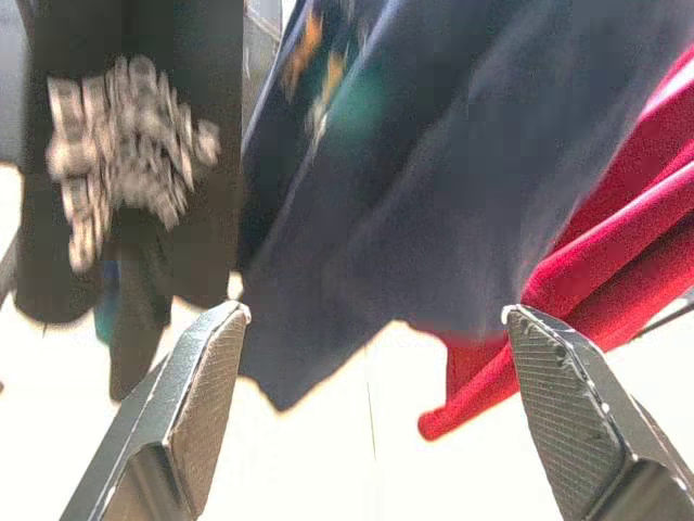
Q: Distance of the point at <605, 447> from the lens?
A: Approximately 70 mm.
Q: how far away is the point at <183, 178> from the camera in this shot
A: Approximately 277 mm.
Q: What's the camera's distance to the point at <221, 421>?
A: Approximately 90 mm.
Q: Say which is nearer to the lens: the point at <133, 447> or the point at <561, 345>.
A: The point at <133, 447>.
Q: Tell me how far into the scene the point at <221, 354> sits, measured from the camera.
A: Approximately 90 mm.
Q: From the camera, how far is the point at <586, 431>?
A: Approximately 75 mm.
